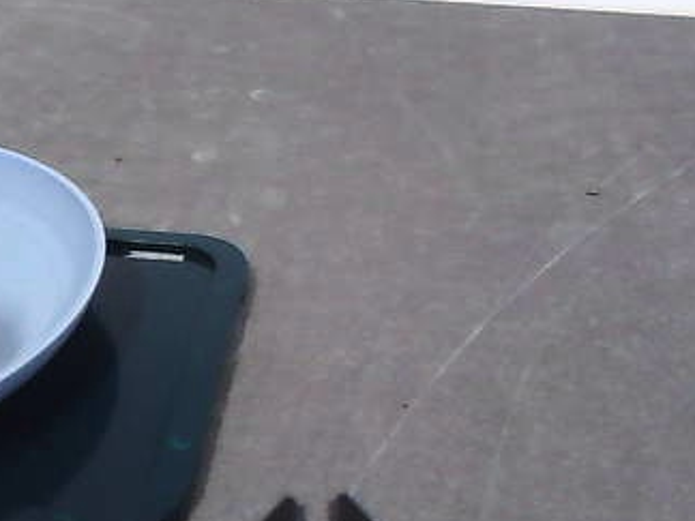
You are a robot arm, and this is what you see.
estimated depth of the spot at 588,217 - 44.4 cm
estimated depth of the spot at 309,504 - 28.1 cm
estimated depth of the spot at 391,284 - 38.5 cm
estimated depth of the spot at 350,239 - 41.3 cm
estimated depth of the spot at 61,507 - 26.7 cm
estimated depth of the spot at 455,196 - 45.2 cm
